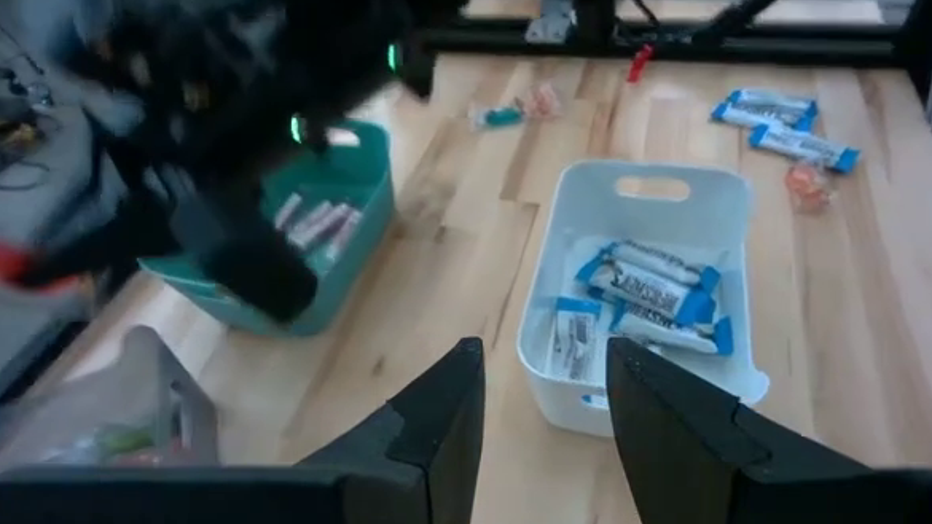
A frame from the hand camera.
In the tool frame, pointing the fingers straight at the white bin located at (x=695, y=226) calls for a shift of 15 cm right and 5 cm down.
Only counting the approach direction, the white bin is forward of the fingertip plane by 31 cm.
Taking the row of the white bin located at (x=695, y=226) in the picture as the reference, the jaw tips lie below it.
